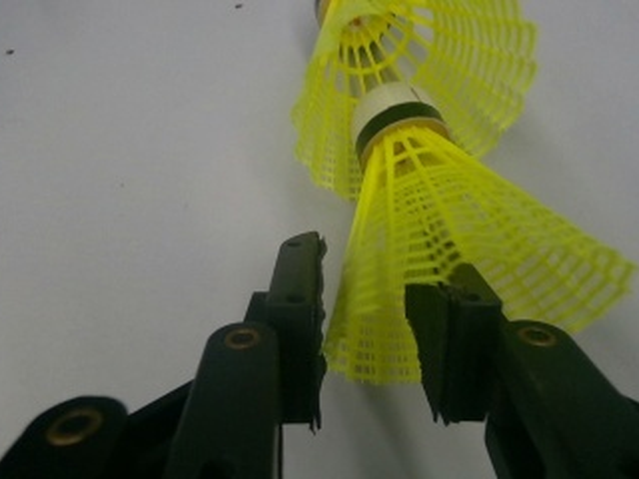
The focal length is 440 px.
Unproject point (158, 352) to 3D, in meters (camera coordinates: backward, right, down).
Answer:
(-0.133, -0.049, 0.034)

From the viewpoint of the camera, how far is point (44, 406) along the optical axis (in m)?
0.132

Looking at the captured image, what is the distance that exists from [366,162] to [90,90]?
0.125 meters

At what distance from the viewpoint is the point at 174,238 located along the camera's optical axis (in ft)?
0.473

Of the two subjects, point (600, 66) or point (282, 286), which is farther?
point (600, 66)

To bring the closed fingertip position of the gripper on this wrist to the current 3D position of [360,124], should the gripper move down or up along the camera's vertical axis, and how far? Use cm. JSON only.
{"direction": "up", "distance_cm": 3.5}

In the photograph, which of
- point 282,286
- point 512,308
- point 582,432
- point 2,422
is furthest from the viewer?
point 2,422

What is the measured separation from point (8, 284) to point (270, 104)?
4.22 inches

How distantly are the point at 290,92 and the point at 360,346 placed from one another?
0.341 feet

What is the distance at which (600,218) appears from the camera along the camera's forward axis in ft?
0.430

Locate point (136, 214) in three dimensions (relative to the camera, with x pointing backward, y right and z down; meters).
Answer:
(-0.148, -0.062, -0.008)

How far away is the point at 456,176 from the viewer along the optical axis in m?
0.089

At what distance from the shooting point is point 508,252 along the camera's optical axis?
89 mm

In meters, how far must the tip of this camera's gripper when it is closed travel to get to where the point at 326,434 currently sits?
0.050

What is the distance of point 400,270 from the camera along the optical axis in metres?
0.083

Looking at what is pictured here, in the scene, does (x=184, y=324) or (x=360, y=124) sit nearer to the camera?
(x=360, y=124)

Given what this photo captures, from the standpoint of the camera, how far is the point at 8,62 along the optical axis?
176 mm

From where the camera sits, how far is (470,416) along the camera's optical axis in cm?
7.6

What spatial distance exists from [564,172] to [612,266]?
3.3cm

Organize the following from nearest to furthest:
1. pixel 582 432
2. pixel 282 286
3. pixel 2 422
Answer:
pixel 582 432
pixel 282 286
pixel 2 422

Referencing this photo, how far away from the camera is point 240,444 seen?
0.162 feet

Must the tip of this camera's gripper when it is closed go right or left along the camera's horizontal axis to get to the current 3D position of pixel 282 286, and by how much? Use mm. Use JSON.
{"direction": "left", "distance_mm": 18}

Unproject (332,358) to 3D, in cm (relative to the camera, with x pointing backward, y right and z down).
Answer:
(-8.8, 0.3, 2.4)

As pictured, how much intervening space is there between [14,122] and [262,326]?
6.06 inches

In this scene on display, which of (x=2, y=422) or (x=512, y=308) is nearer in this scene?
(x=512, y=308)

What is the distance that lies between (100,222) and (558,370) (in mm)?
142

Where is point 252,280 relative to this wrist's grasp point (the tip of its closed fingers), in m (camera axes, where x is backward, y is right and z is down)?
(-0.024, -0.032, 0.006)
